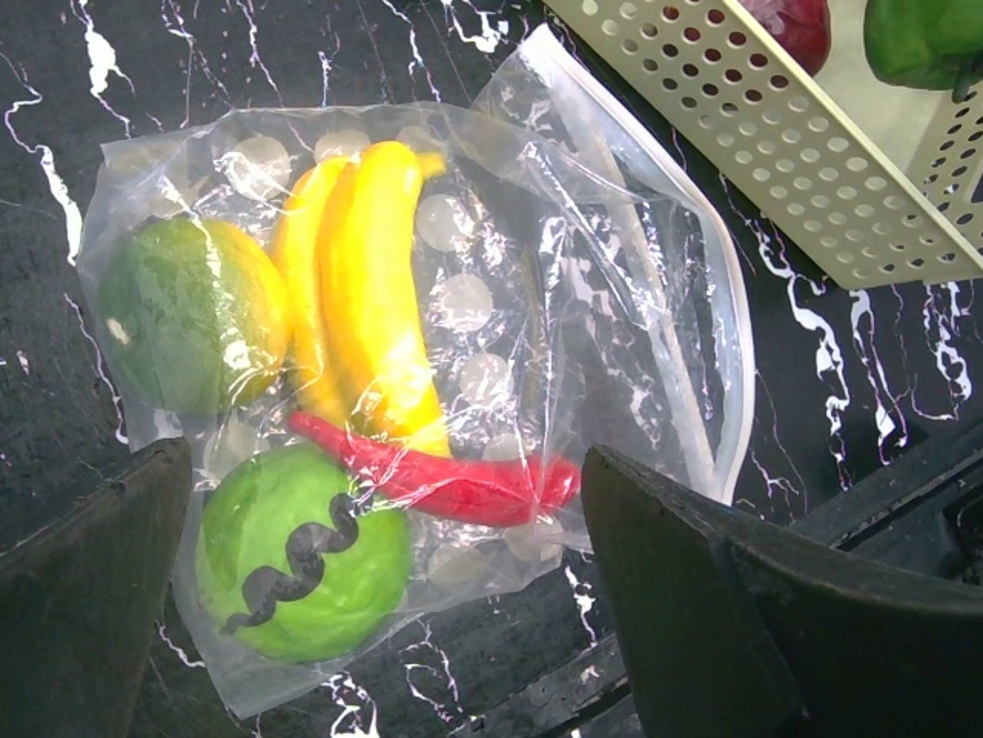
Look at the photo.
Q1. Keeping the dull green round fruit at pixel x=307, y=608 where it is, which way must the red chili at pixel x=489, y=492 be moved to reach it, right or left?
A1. left

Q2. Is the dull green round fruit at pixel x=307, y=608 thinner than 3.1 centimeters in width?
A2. No.

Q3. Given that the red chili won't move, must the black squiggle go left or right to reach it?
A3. right

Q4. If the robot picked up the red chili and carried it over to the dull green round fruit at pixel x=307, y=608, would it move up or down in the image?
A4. down

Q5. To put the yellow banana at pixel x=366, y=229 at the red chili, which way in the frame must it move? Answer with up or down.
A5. down

